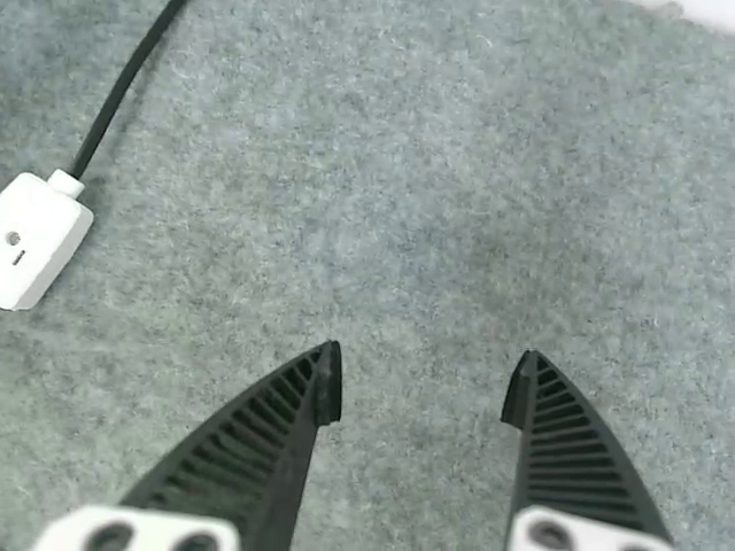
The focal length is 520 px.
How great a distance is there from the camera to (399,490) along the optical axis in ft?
0.766

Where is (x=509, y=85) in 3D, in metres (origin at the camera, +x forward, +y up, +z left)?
(0.261, 0.096, -0.066)

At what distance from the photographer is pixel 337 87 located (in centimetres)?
24.7

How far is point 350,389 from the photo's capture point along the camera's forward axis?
0.769ft

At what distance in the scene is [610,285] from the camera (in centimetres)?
25.9

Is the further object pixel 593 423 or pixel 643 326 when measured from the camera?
pixel 643 326

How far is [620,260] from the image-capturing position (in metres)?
0.261

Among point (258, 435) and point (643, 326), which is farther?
point (643, 326)

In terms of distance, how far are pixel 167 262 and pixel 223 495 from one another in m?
0.167

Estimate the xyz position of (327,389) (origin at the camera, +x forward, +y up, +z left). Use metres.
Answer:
(0.119, -0.026, 0.012)

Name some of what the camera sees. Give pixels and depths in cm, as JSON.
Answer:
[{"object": "white corded socket", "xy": [35, 234], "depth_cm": 20.2}]

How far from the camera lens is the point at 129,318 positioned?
0.730 feet

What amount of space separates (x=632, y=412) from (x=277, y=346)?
0.175 m

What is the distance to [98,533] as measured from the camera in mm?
69

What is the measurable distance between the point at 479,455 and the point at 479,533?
0.035 metres

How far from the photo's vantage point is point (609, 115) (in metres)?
0.268

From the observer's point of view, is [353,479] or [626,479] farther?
[353,479]

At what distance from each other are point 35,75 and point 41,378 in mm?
131
